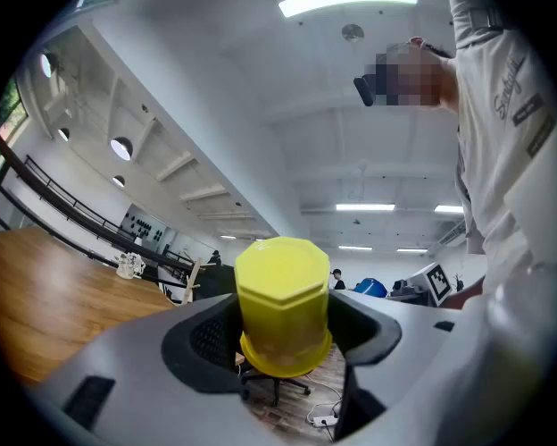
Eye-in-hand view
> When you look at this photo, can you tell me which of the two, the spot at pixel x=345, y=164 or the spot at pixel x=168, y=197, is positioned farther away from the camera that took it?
The spot at pixel x=168, y=197.
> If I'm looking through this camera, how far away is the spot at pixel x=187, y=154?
3.51 m.
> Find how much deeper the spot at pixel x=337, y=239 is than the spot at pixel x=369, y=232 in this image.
1.04 m.
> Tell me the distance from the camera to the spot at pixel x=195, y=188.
5.02 m.
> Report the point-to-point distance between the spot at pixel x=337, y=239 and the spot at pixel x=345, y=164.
3.69 m.
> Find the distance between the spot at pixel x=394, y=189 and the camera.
2.82 m.
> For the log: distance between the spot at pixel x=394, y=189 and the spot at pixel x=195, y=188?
6.86 m.
